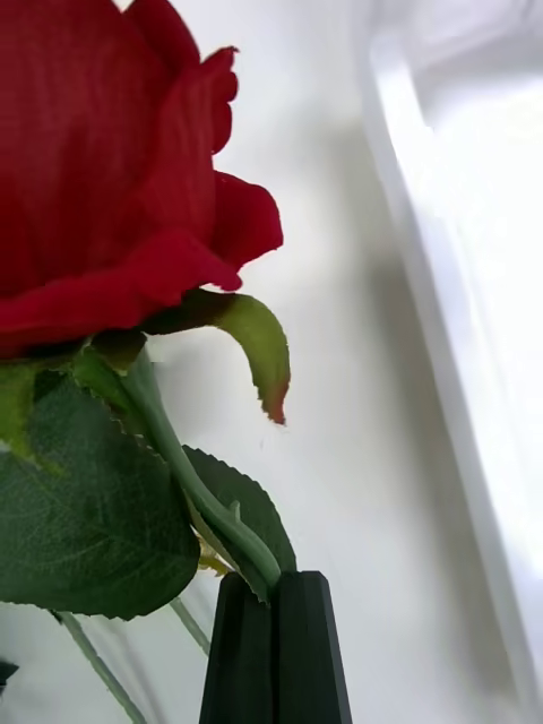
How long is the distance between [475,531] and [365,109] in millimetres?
203

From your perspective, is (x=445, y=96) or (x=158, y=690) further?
(x=158, y=690)

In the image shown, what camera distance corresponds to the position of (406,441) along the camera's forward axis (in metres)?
0.211

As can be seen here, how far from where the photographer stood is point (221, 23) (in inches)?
8.09

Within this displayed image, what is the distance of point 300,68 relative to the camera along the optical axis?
20.2cm

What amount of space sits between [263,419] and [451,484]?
0.095 metres

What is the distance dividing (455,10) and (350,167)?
7.6 centimetres

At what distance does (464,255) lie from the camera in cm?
19.2

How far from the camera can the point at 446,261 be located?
161 mm

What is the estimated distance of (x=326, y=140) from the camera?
0.203m

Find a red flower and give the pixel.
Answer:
[102, 170]

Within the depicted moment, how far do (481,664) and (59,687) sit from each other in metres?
0.236

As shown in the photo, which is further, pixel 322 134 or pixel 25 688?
pixel 25 688

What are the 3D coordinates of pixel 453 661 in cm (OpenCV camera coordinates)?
(9.3, 14.8, 21.8)

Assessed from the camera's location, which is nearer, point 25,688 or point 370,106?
point 370,106

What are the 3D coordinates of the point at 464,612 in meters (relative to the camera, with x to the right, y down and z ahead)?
(0.097, 0.122, 0.215)

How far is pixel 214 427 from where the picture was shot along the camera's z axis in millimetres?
227

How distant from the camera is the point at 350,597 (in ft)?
0.734
